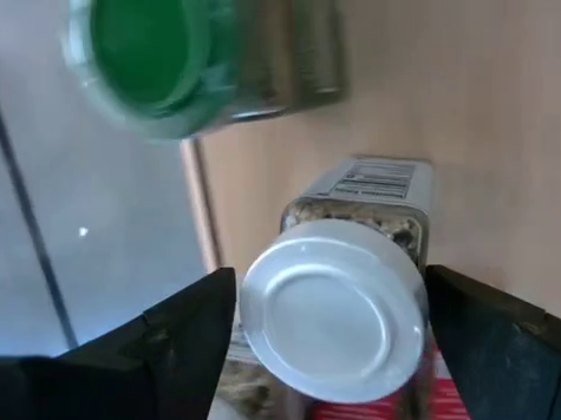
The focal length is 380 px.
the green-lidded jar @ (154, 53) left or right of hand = left
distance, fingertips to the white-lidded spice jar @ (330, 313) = 2.7 centimeters
